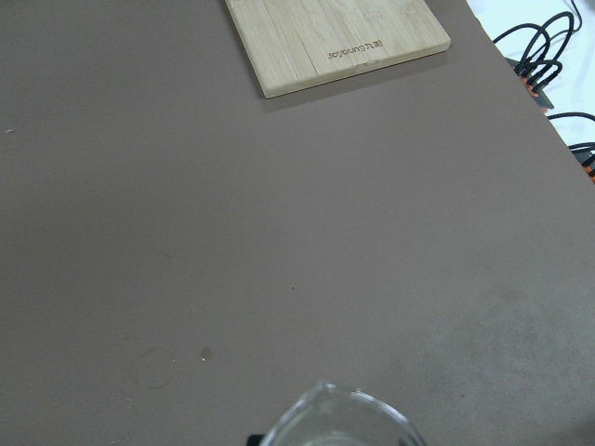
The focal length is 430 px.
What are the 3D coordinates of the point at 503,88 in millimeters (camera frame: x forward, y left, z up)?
(513, -245, 159)

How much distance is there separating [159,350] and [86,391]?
66mm

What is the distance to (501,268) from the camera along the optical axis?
0.418 m

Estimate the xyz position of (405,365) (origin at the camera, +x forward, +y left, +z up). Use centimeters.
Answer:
(37.7, -9.4, -12.7)

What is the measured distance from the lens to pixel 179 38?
53.4cm

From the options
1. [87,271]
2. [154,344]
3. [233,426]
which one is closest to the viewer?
[233,426]

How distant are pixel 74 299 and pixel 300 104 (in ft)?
1.017

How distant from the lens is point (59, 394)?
1.180 feet

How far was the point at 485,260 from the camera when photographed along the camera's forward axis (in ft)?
1.380

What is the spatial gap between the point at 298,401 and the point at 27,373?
0.233 m

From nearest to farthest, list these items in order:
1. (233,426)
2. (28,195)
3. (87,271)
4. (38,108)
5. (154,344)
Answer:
1. (233,426)
2. (154,344)
3. (87,271)
4. (28,195)
5. (38,108)

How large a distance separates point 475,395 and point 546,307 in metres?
0.111

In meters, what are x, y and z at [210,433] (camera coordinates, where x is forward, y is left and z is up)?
(0.351, 0.072, -0.173)

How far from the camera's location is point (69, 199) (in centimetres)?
43.6

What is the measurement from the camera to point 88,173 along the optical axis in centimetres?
45.0

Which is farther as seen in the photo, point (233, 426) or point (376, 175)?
point (376, 175)

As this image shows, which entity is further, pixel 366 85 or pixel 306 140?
pixel 366 85

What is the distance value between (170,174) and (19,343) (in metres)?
0.207

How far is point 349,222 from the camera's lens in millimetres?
434

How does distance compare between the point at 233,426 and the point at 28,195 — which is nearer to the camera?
the point at 233,426

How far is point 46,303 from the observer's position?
1.286ft

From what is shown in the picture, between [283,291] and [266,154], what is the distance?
15.3 centimetres

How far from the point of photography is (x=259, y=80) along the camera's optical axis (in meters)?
0.492
